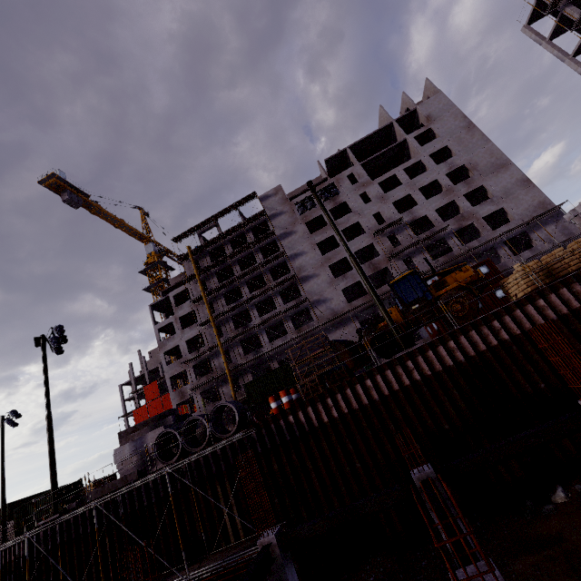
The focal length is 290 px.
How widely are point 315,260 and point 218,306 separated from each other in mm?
15437

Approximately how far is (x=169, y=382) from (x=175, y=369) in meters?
2.08

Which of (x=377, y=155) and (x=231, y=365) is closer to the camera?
(x=231, y=365)

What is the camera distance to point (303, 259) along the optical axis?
42312mm

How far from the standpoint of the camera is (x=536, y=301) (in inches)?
487

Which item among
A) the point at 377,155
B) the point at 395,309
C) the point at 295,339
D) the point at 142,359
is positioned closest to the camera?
the point at 395,309

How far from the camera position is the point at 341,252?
40969 mm

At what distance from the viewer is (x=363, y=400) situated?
13.1m

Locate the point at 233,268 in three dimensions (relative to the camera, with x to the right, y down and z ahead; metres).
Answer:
(-8.81, -3.45, 45.12)

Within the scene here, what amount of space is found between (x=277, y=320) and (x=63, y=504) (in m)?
28.0

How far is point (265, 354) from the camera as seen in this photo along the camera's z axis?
1565 inches

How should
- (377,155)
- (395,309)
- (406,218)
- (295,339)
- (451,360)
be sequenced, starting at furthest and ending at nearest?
(377,155) > (406,218) > (295,339) > (395,309) > (451,360)

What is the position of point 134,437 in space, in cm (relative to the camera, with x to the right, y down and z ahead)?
(-1057, 995, 1972)

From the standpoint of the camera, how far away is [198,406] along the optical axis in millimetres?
40219

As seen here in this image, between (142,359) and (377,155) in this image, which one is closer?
(377,155)

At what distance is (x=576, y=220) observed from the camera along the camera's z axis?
15.5 meters

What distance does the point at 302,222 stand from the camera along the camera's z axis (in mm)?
44094

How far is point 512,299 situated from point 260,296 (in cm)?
3129

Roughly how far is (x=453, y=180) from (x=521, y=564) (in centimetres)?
4644

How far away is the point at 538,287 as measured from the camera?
13.6m

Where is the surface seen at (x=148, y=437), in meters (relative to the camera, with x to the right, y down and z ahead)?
(-9.24, 9.53, 18.89)

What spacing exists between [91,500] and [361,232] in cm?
4277

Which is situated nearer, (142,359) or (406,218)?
(406,218)
